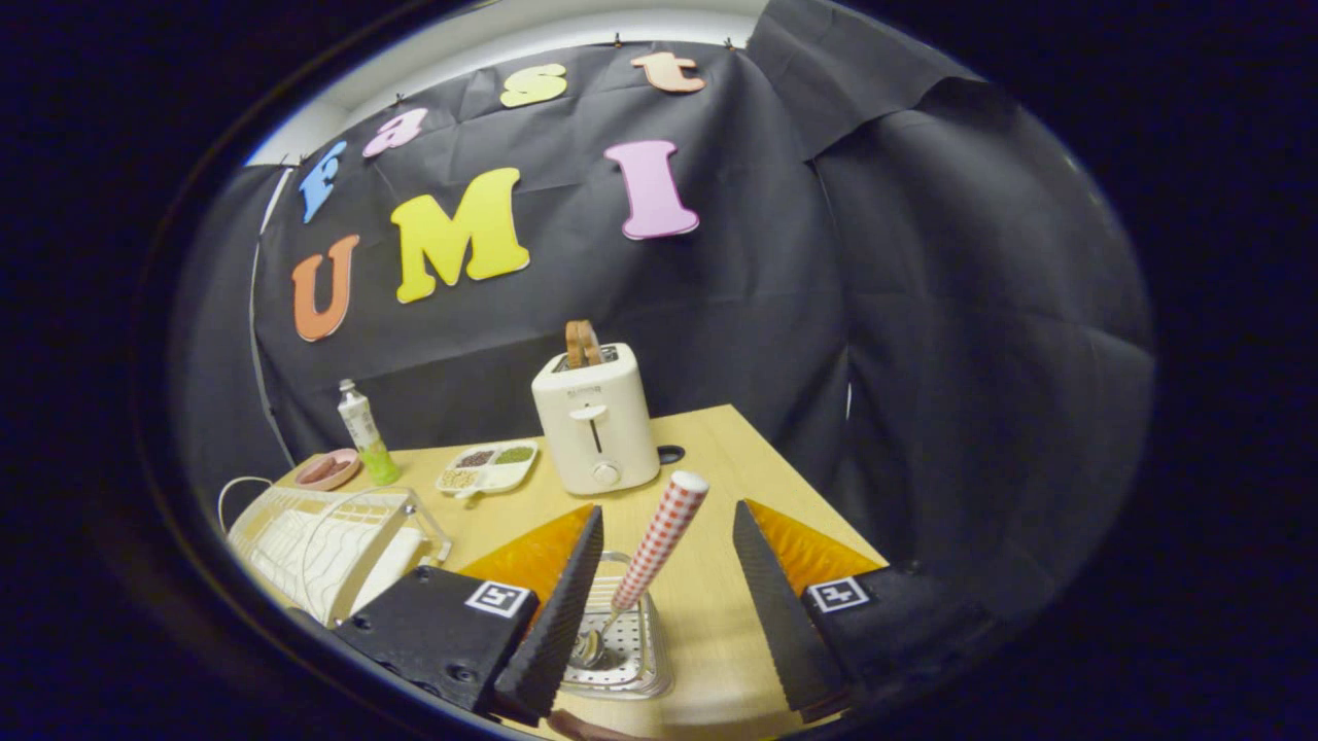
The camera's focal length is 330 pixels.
The picture puts the white divided tray at (496, 477) at a depth of 0.40 m.
A grasp on the white toaster at (592, 410) requires a jaw opening of about 0.12 m.
